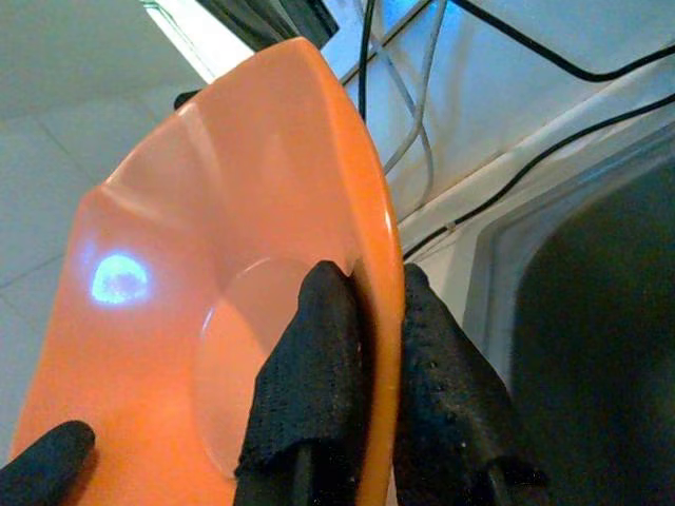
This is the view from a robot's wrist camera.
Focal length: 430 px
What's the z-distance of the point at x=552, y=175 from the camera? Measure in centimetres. roughly 39.6 cm
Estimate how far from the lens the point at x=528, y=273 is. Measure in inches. roughly 12.3 in
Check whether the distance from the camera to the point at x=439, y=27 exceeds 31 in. no
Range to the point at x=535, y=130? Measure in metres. roughly 0.417 m
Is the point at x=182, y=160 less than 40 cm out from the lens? yes
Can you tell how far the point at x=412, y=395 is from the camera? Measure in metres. roughly 0.064 m
